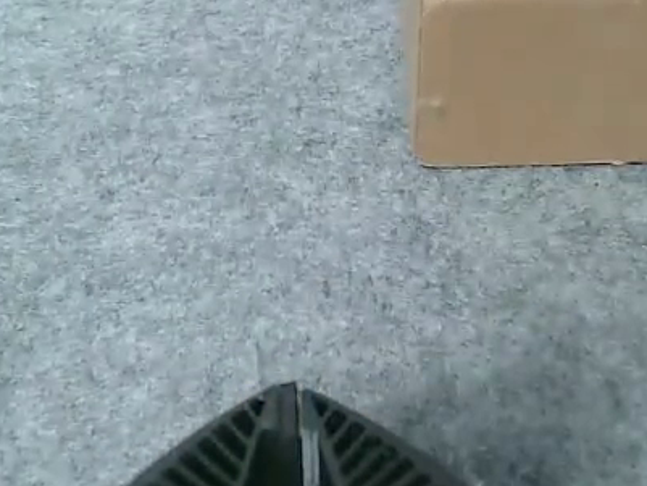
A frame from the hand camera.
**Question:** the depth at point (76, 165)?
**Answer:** 0.261 m

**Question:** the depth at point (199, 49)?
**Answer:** 0.296 m

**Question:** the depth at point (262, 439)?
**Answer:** 0.116 m

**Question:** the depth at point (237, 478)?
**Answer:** 0.105 m

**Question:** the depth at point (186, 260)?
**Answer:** 0.232 m

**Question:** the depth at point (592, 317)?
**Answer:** 0.209 m

